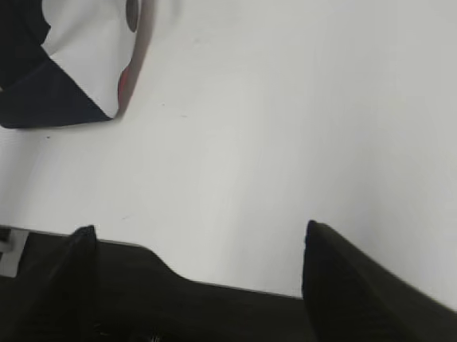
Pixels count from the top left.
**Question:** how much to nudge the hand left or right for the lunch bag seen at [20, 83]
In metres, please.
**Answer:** It's 0.159 metres left.

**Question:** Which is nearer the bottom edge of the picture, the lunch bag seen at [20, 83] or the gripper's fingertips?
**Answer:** The gripper's fingertips are nearer the bottom of the picture than the lunch bag seen at [20, 83].

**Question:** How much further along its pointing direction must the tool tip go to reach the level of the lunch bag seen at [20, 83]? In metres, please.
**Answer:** Still 0.264 metres.

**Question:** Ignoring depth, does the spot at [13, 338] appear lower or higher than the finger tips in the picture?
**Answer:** The spot at [13, 338] is lower in the picture.

